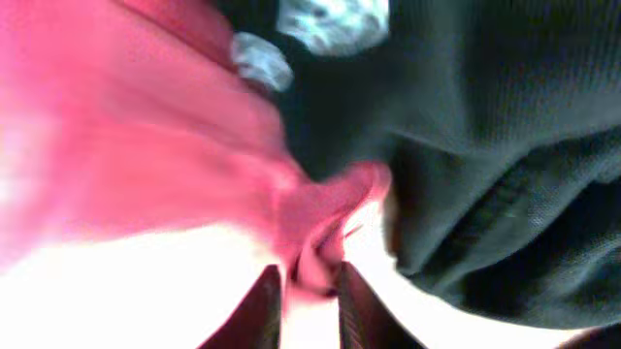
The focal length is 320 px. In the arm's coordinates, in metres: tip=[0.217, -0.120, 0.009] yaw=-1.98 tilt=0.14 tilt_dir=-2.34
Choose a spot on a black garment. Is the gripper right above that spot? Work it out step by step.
Black garment: pixel (477, 102)
Where the gripper would land: (301, 253)
Gap right in the picture ≈ 0.035 m
Gap up in the picture ≈ 0.059 m
Picture right, in the arm's axes = (cos(yaw), sin(yaw)) = (cos(-1.98), sin(-1.98)) = (-0.398, -0.917)
Picture up, in the arm's axes = (-sin(yaw), cos(yaw)) = (0.917, -0.398)
Move = gap right * picture right + gap up * picture up = 0.035 * (-0.398, -0.917) + 0.059 * (0.917, -0.398) = (0.040, -0.056) m
Goal = tip + move = (0.217, -0.120) + (0.040, -0.056) = (0.257, -0.176) m
Length of the move = sqrt(0.040^2 + (-0.056)^2) = 0.069 m
Lined up (within 0.02 m)? 0.069 >= 0.02, so no
